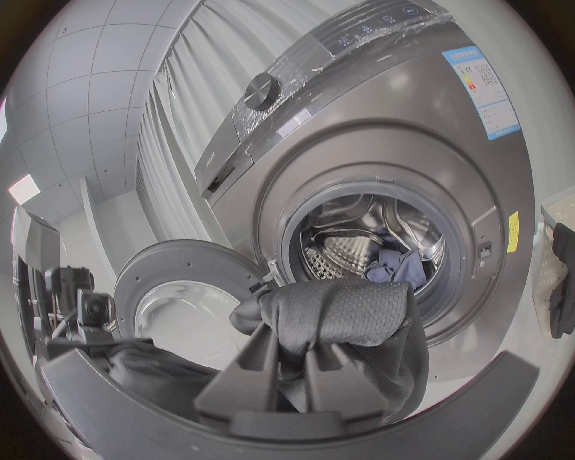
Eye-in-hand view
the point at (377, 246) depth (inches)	19.3
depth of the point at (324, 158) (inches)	7.9
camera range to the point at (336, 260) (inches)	24.3
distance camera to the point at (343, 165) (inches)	7.5
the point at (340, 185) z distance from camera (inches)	7.8
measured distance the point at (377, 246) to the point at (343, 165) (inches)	16.0
